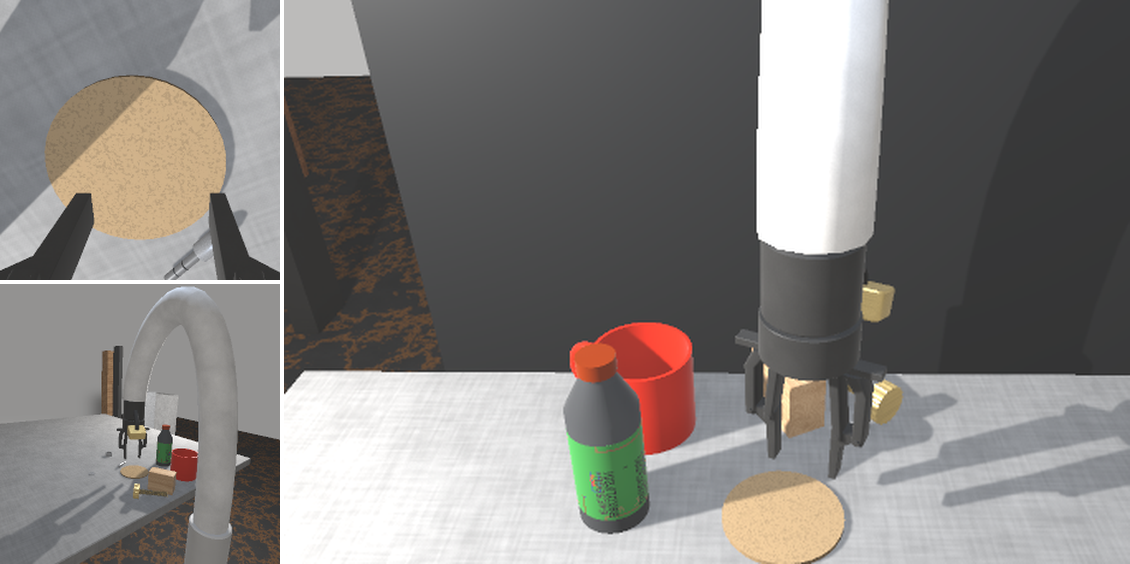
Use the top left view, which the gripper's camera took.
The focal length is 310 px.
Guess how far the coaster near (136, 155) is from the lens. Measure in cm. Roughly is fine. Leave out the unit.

17

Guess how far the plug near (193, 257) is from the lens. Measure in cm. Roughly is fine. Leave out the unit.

18

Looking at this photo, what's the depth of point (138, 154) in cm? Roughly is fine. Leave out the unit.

16

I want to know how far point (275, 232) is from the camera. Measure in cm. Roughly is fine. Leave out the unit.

18

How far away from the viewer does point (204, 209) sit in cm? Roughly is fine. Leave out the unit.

17

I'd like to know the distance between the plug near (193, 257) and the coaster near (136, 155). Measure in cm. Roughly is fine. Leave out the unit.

7

